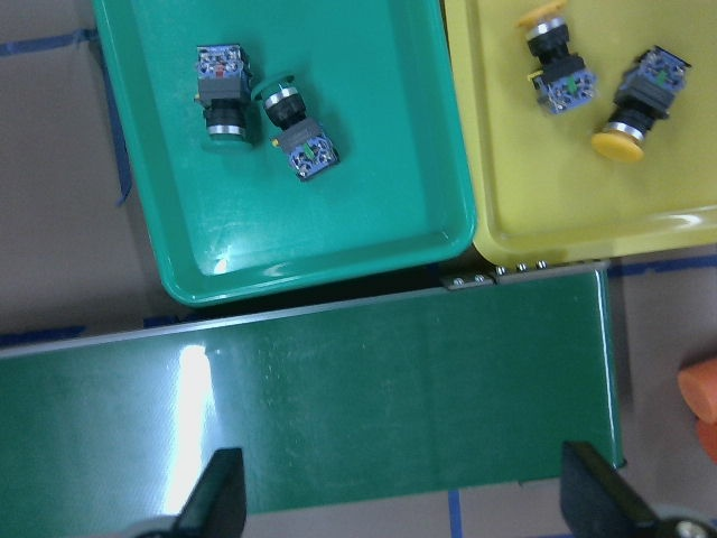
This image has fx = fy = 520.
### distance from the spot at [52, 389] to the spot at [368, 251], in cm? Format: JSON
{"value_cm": 25.7}

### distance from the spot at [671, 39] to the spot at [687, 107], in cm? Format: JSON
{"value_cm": 5.3}

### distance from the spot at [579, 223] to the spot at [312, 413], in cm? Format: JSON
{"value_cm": 25.8}

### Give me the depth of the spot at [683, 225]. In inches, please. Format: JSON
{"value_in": 15.7}

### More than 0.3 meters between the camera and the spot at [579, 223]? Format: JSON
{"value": true}

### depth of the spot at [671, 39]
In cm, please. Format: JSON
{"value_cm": 39.8}

